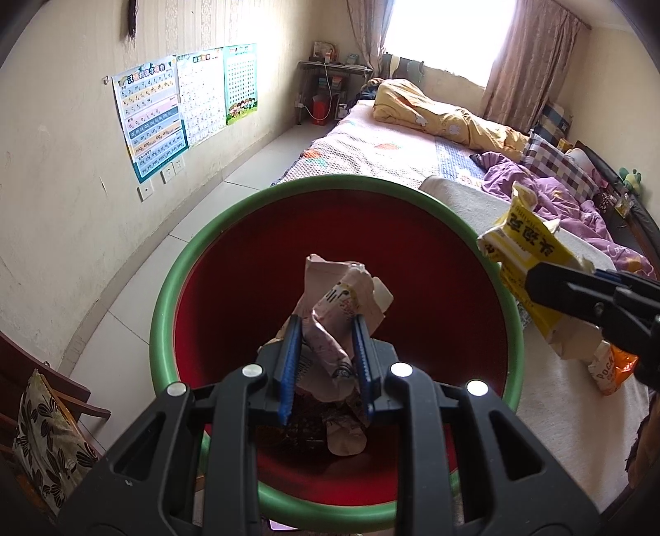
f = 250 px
In the actual world, the red bin at (412, 193) is how far from pixel (319, 436)? Reply in plain English. It may not be in the frame, in which case answer "skip".
Answer:
Between the red bin at (412, 193) and pixel (319, 436), the distance is 26 cm.
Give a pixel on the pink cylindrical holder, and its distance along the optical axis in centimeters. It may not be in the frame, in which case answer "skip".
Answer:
skip
